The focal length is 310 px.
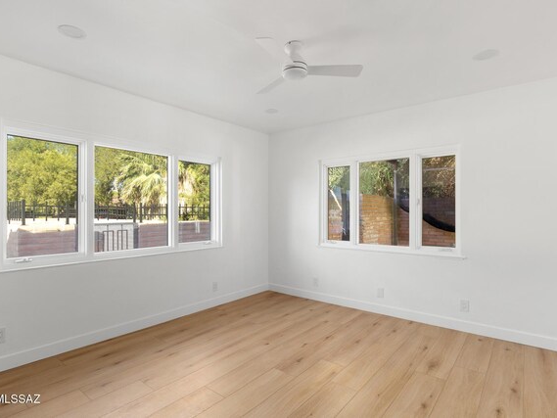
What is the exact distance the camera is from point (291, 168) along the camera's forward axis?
5.25 m

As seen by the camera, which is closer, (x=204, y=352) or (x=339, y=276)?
(x=204, y=352)

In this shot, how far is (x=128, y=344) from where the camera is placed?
3.26 meters

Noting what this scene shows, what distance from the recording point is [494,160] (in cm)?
354

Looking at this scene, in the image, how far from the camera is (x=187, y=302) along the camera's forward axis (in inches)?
164

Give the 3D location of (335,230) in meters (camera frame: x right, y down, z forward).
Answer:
(0.87, 0.33, 4.89)

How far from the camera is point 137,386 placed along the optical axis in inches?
97.5

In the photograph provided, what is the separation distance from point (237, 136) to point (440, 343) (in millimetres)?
3832

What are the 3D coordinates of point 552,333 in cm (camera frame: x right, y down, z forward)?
(274, 124, 324)

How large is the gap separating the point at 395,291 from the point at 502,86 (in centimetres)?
265

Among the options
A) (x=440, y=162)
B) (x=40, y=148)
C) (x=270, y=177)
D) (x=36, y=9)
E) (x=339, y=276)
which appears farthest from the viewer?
(x=270, y=177)

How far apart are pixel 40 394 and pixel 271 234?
371 centimetres

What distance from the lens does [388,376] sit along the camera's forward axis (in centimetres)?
269

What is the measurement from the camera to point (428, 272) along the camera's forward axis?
3.93 metres

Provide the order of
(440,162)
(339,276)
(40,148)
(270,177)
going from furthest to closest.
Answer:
(270,177) → (339,276) → (440,162) → (40,148)

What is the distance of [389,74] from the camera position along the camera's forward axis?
124 inches

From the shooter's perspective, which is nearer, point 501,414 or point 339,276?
point 501,414

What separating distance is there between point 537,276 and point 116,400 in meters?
4.06

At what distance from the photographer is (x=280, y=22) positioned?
222 centimetres

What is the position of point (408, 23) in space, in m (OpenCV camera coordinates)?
(0.92, -1.32, 2.27)

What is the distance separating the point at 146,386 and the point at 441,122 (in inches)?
163

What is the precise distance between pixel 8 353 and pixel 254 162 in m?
3.84

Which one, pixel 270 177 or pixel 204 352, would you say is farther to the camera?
pixel 270 177
